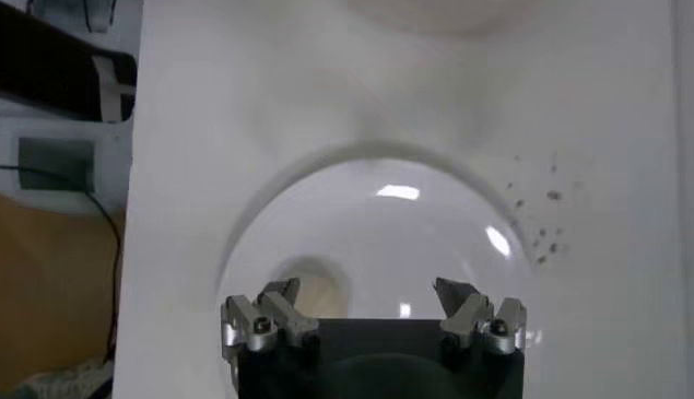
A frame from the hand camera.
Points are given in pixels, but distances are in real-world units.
How much distance lies between the spot at pixel column 648, row 365 and the spot at pixel column 248, row 18, point to point?
It's about 22.4 inches.
If I'm looking through this camera, how far away is the spot at pixel column 559, row 265?
15.1 inches.
For this image, is the spot at pixel column 260, row 121 less than 20 inches away from the camera? (yes/no)
Yes.
Tell me how far into the scene the spot at pixel column 607, row 223 sits, measured from the camera.
It's roughly 15.3 inches from the lens.
